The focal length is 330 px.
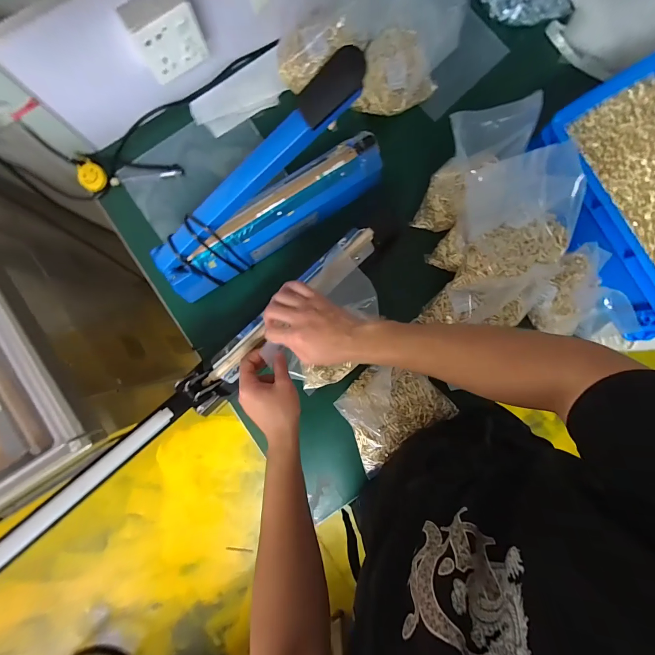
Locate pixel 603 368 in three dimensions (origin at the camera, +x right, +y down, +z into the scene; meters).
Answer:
(0.213, 0.031, 0.255)

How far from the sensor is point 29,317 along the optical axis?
1.554 ft

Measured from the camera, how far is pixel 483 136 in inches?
18.76

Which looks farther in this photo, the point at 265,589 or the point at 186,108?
the point at 186,108

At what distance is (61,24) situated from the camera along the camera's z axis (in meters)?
0.424

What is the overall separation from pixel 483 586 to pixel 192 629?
4.968 ft

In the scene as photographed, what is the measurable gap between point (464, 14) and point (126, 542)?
1.836 metres

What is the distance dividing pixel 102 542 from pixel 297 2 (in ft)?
5.555

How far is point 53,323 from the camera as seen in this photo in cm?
50.5

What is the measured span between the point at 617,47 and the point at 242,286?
2.619ft

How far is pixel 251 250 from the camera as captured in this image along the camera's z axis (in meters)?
0.536

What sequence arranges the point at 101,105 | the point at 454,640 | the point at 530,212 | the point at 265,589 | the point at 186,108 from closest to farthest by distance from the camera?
1. the point at 454,640
2. the point at 265,589
3. the point at 530,212
4. the point at 101,105
5. the point at 186,108

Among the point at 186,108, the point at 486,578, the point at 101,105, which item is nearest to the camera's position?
the point at 486,578

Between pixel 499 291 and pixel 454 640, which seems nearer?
pixel 454 640

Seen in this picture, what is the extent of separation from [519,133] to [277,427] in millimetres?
522

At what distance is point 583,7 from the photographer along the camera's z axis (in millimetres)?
613

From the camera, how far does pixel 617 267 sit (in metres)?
0.517

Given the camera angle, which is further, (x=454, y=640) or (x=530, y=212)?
(x=530, y=212)

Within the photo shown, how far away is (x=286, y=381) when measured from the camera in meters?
0.432

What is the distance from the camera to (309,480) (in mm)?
589

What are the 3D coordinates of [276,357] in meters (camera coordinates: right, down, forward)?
(-0.070, 0.041, 0.454)

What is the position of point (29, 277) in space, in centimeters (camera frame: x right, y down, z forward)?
(-46.7, -7.8, 51.8)

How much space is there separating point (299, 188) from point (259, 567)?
19.50 inches
